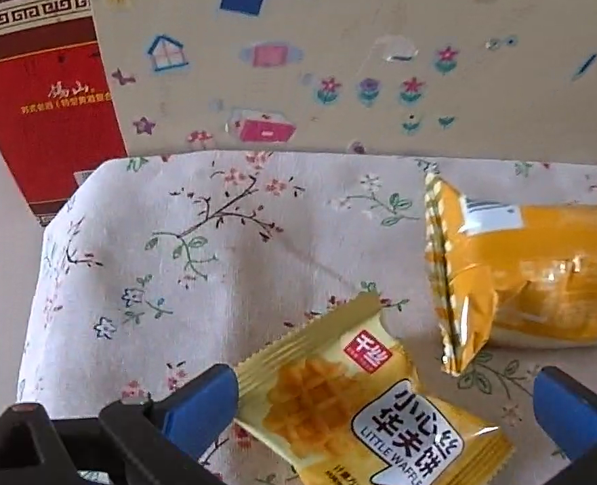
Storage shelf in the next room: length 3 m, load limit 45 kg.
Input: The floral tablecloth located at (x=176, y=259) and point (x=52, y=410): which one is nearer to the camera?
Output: Point (x=52, y=410).
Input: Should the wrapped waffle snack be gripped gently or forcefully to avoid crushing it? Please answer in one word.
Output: Gently
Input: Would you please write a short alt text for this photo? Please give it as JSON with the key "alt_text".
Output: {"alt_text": "A gripper reaching towards wrapped snacks on a flower-patterned cloth"}
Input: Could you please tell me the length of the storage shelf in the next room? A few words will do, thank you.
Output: 3 m long
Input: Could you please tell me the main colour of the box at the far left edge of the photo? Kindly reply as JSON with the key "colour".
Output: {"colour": "red"}
